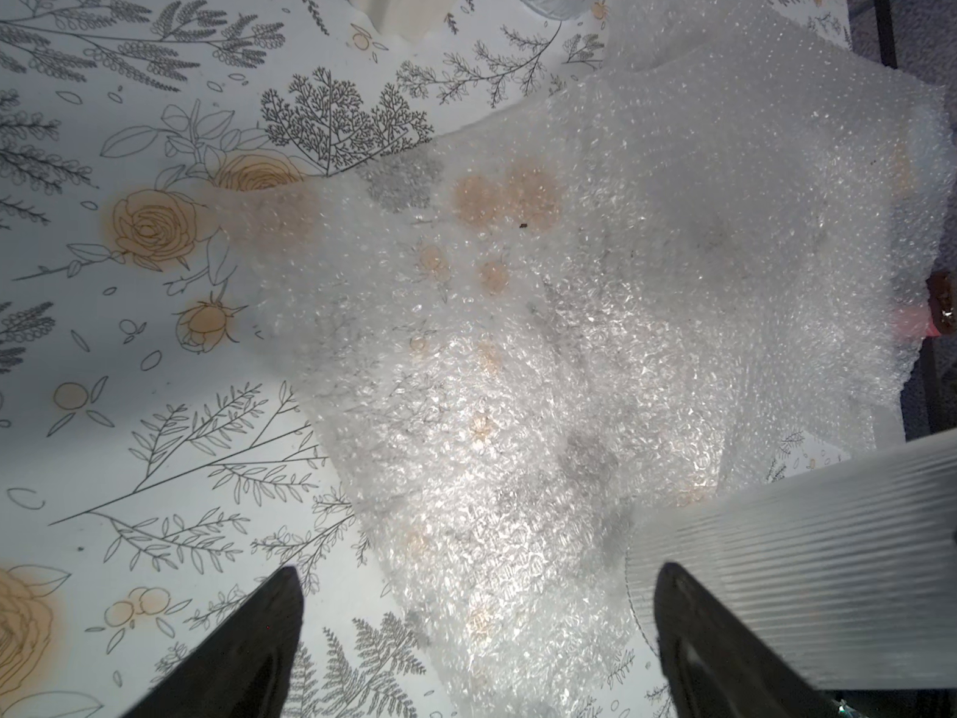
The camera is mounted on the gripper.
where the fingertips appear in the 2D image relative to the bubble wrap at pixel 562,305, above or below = below
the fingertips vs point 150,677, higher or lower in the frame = higher
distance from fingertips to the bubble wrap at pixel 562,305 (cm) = 18
